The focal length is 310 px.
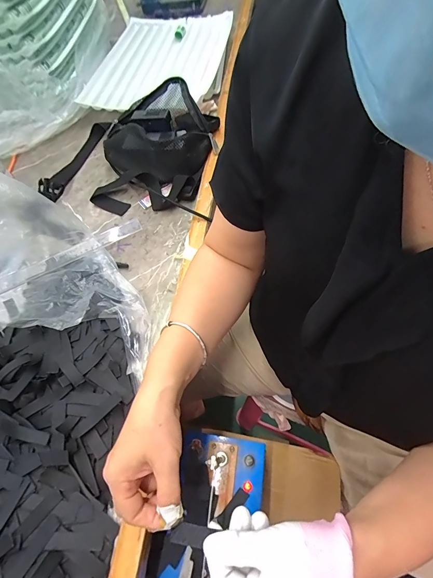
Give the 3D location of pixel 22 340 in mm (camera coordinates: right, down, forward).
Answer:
(-284, 76, 447)

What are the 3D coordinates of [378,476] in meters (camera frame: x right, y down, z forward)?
(0.234, 0.270, 0.440)

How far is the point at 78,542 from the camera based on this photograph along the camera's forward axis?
1.078ft

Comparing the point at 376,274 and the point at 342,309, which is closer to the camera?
the point at 376,274

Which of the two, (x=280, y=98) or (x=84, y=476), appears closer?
(x=280, y=98)

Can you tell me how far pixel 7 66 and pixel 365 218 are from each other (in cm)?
84.7

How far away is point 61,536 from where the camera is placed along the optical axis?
0.331 m

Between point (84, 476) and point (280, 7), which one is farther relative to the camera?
point (84, 476)

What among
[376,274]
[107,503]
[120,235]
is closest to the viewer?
[376,274]

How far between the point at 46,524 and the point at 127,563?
104 millimetres

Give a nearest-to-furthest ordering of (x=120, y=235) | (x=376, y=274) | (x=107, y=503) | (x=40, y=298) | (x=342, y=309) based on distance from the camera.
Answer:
(x=376, y=274) < (x=342, y=309) < (x=107, y=503) < (x=40, y=298) < (x=120, y=235)

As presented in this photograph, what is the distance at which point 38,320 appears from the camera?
0.448m

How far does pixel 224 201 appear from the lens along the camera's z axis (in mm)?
328

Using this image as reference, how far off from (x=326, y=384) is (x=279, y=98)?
0.276 meters

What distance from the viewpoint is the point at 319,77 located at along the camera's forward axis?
0.196m

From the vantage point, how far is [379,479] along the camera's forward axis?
0.438m

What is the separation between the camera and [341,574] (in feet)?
0.760

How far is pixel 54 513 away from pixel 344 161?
17.69 inches

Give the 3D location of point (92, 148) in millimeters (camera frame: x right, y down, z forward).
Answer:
(-288, -325, 710)

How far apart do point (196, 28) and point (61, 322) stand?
3.106 ft

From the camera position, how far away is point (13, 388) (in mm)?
398

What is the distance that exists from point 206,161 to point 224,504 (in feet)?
1.848

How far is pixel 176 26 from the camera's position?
0.891m
